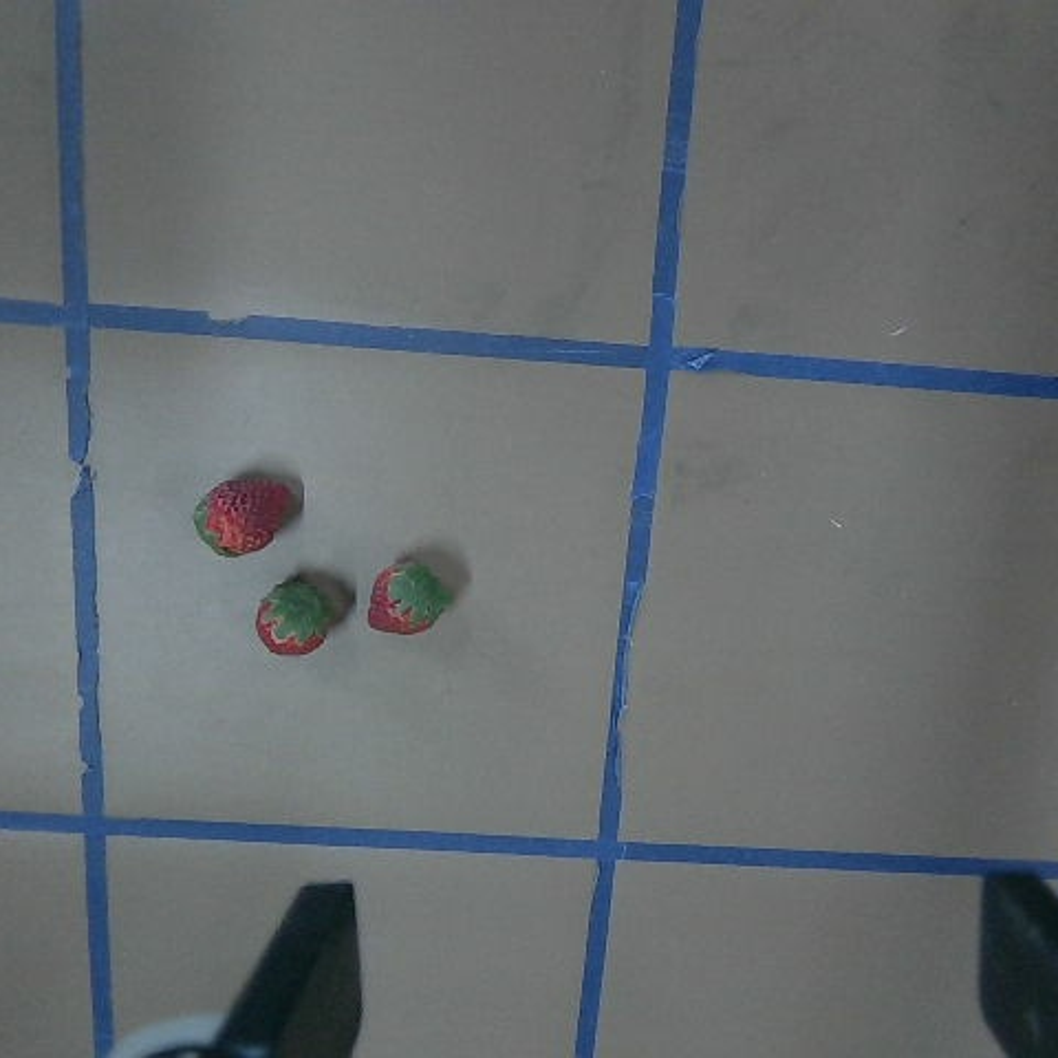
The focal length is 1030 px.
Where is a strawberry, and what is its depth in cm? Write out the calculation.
Location: (408, 594)
Edge pixels: (376, 628), (430, 574)
Size in the image = √((430 - 376)² + (628 - 574)²) = 76 px
Actual size ≈ 3.3 cm
Depth = focal length · actual size / size in the image = 1030 · 3.3 / 76 = 44.7 cm
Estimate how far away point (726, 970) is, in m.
0.515
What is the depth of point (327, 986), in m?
0.130
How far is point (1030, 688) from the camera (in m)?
0.482
